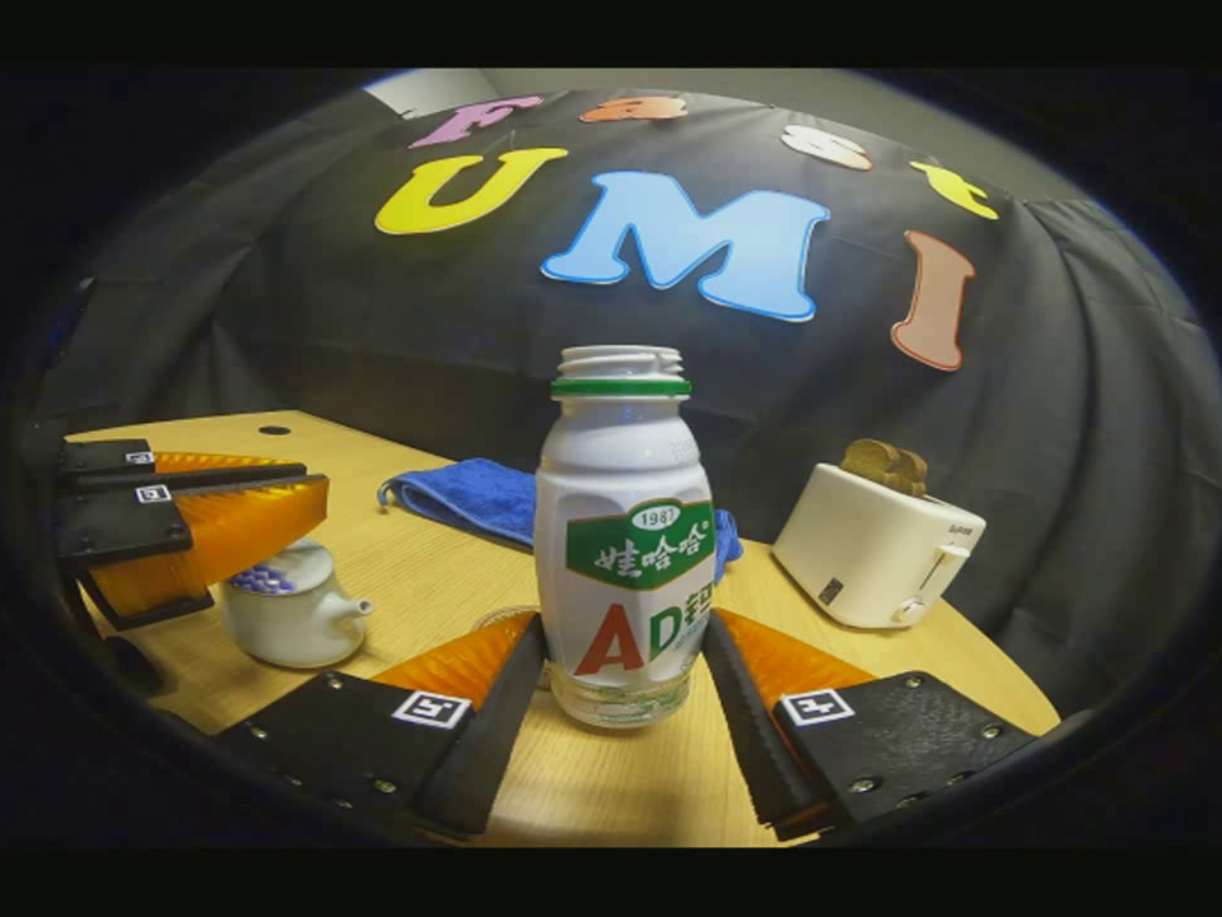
does moving the bottle to the blue cloth located at 470,494 mean bringing it closer to the camera or farther from the camera?
[A] farther
[B] closer
Answer: [A] farther
With the gripper camera view in mind, would the bottle be wider than 9 cm?
[A] No
[B] Yes
Answer: [A] No
